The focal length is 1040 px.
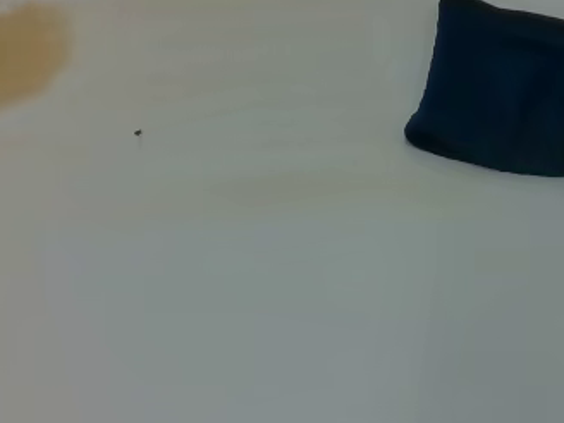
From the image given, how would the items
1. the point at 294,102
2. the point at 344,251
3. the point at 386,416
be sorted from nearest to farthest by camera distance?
1. the point at 386,416
2. the point at 344,251
3. the point at 294,102

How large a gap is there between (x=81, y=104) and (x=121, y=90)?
0.080 ft

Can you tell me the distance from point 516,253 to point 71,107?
0.27 m

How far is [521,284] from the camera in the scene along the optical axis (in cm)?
54.1

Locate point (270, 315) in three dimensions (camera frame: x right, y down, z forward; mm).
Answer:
(-6, 54, 541)

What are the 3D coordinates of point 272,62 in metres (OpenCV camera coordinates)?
(-0.006, -0.090, 0.642)

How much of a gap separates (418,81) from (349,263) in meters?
0.14

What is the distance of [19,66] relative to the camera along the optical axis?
65.0 centimetres

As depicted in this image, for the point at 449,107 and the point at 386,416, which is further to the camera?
the point at 449,107

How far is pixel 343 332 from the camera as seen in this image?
53.2cm

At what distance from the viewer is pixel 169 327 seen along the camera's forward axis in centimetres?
54.1

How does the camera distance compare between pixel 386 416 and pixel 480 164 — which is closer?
pixel 386 416

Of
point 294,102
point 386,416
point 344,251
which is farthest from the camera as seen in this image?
point 294,102

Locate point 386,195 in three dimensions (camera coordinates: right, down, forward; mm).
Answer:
(58, -9, 580)

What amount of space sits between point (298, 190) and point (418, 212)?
6.9cm

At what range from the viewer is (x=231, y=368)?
0.53 meters

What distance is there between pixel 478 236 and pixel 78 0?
30.0 cm

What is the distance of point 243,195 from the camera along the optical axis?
0.59 meters

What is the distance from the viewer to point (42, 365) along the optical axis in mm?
534

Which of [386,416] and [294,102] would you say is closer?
[386,416]

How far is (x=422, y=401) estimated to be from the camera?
1.664 feet

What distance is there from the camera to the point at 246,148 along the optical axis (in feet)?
1.98

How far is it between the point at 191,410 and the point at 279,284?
82 mm
